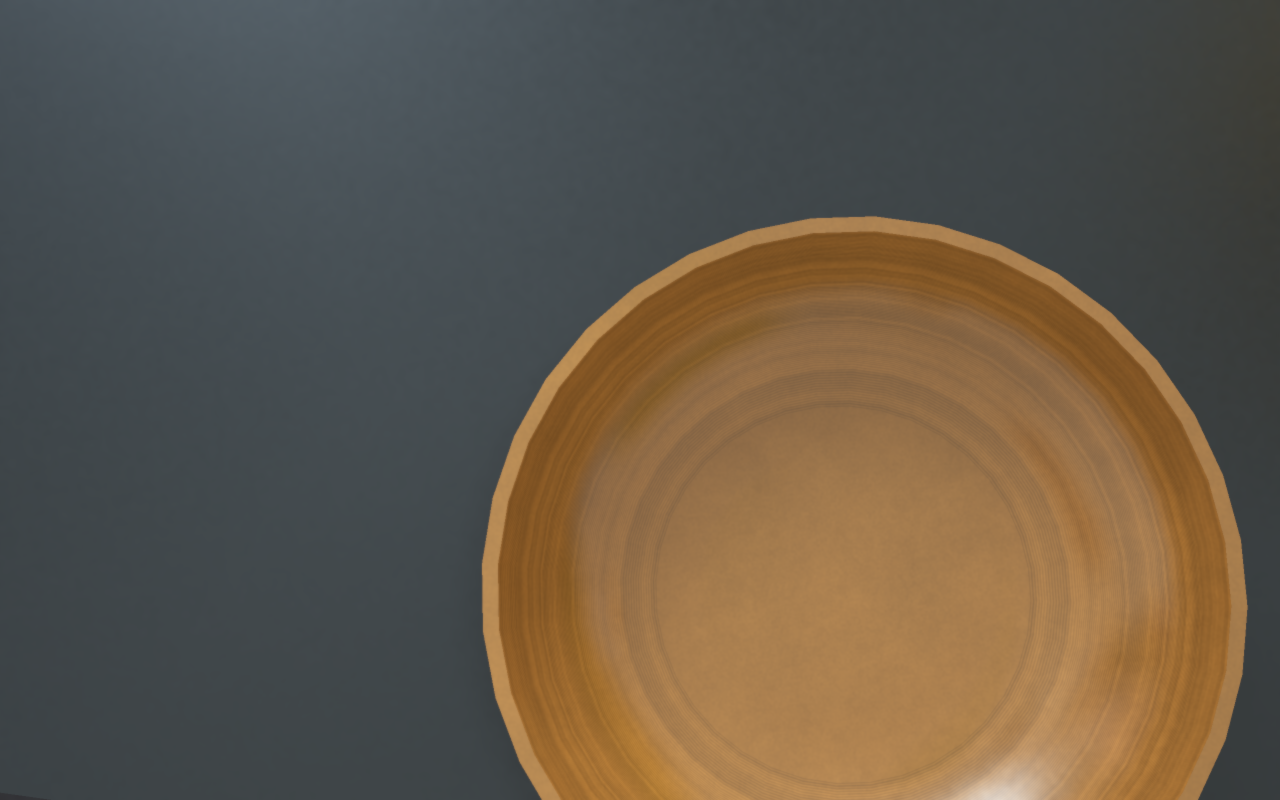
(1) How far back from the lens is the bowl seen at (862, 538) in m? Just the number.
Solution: 0.305
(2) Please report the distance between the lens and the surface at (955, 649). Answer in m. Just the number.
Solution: 0.302
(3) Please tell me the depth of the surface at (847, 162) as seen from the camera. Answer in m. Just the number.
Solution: 0.323
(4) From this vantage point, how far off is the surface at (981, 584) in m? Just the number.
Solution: 0.304
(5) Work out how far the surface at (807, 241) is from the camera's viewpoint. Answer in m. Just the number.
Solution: 0.288
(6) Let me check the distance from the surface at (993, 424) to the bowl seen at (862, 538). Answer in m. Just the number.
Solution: 0.036
